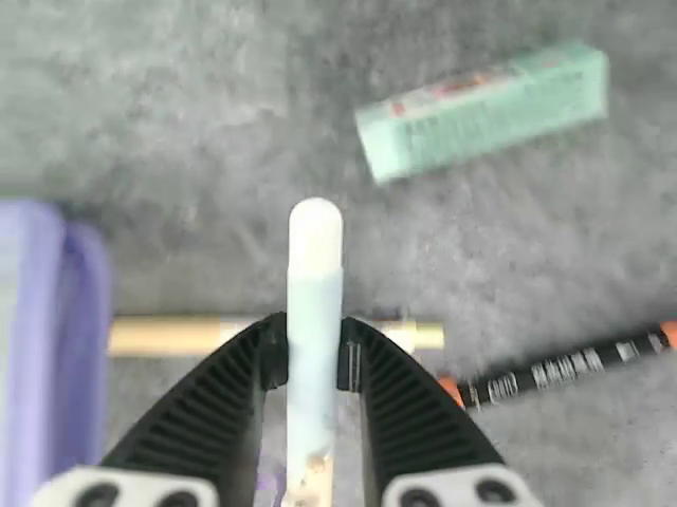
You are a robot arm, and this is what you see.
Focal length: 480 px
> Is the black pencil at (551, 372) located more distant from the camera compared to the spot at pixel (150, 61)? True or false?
True.
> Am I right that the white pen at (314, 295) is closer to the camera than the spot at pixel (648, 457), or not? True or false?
True.
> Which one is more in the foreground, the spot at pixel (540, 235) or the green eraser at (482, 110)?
The green eraser at (482, 110).
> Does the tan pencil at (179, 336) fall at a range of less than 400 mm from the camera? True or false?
True.
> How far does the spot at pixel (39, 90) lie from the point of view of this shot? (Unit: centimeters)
13.1 cm.
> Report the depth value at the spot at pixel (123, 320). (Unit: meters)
0.169 m.
